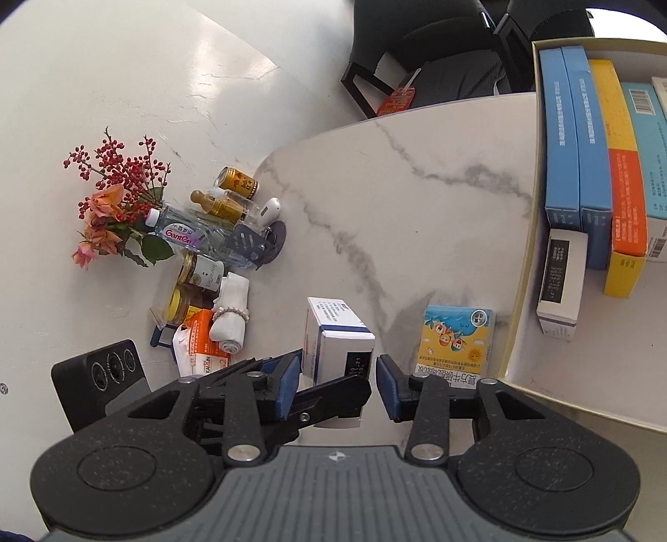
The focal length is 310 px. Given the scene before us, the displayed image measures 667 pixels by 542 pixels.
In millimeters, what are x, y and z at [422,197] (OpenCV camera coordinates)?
(106, -114, 366)

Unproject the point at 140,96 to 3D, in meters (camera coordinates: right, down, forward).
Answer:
(-0.446, -0.441, 0.505)

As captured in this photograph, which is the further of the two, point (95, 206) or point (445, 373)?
point (95, 206)

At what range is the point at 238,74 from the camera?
644mm

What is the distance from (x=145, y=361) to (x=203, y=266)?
0.275 meters

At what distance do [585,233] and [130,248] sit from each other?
0.674 meters

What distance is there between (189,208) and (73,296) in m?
0.330

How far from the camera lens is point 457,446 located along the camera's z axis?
0.245 metres

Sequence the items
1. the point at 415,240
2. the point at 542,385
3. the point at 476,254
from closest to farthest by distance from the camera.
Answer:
the point at 542,385 → the point at 476,254 → the point at 415,240

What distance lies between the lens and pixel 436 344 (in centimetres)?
27.7

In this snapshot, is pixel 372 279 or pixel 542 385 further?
pixel 372 279

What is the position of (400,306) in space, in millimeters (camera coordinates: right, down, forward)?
(72, 19, 345)

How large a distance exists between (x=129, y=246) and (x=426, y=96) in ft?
3.039

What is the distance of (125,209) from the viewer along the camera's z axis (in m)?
0.440

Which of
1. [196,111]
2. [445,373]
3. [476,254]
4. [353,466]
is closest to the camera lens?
[353,466]

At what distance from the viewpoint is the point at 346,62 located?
84.9cm

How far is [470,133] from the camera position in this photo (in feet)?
1.102

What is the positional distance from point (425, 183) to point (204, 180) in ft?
1.736

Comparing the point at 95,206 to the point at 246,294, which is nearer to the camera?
the point at 95,206

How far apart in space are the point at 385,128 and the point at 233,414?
1.604 ft

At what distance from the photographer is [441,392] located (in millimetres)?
83

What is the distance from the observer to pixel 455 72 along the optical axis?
0.769 meters

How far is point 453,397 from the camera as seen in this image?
0.278 ft
